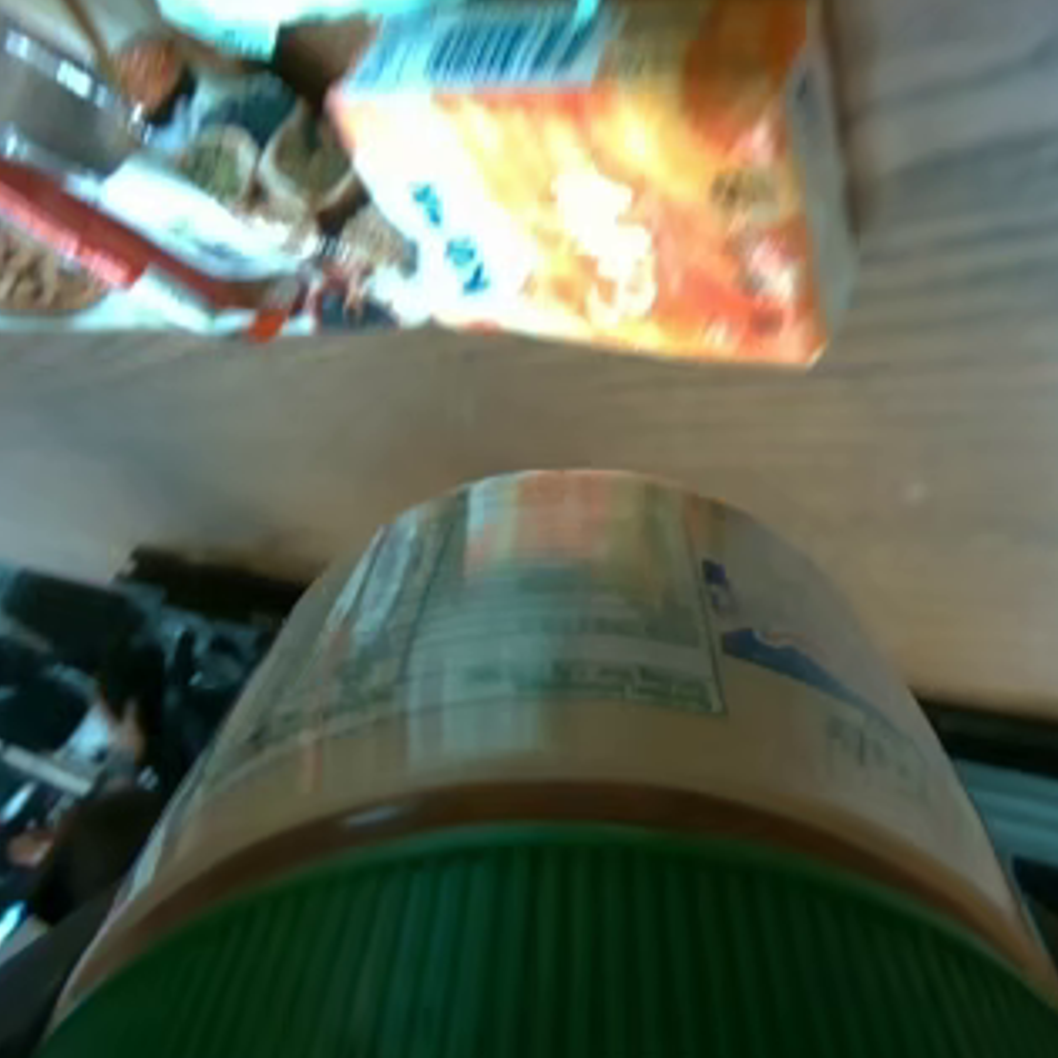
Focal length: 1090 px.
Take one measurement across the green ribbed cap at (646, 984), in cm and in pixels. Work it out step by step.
Real size ≈ 5.3 cm
Endpoints: (109, 984), (1022, 984)
Size in pixels = 1022 - 109 = 913 px
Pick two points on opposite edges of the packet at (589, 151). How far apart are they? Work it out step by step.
Real size ≈ 5.3 cm
Endpoints: (585, 24), (597, 343)
Size in pixels = √((597 - 585)² + (343 - 24)²) = 319 px
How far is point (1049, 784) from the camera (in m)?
0.290
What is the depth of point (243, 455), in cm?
39.0
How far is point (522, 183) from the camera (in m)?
0.170
